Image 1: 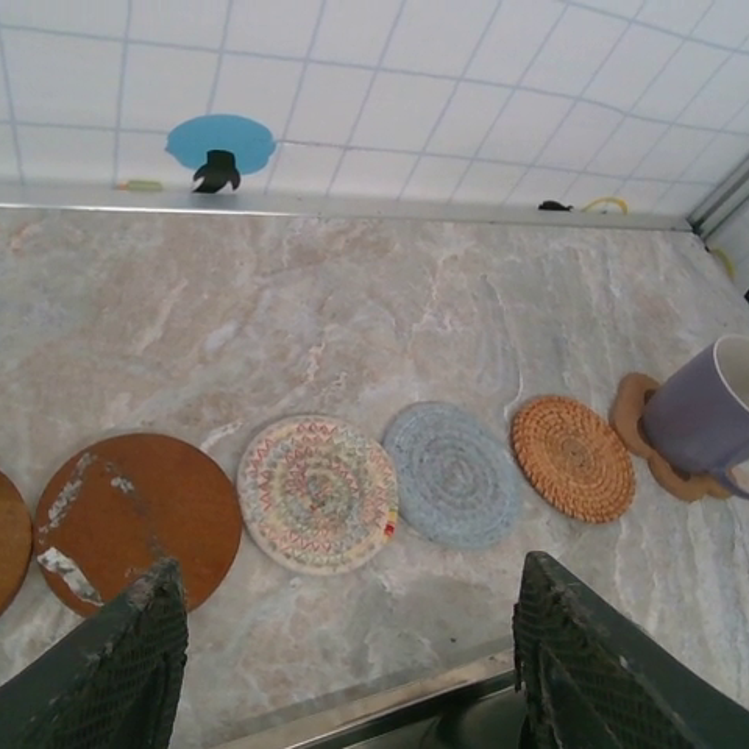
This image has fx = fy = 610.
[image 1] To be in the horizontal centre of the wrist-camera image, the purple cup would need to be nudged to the left.
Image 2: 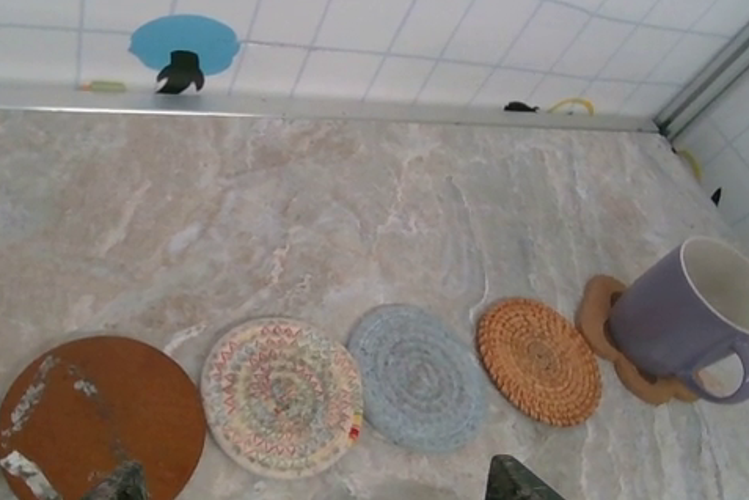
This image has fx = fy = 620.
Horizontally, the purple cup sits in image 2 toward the right.
